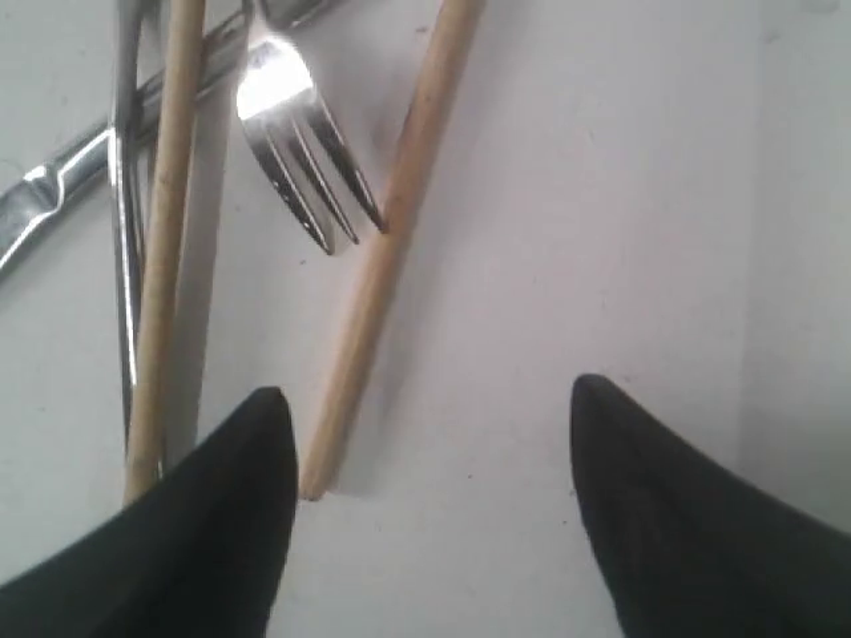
what move, relative to the hand itself, reaches the wooden chopsticks at (386, 253)
Answer in metres. Number only. Count right and down and forward as positive.
[-0.008, -0.023, 0.058]
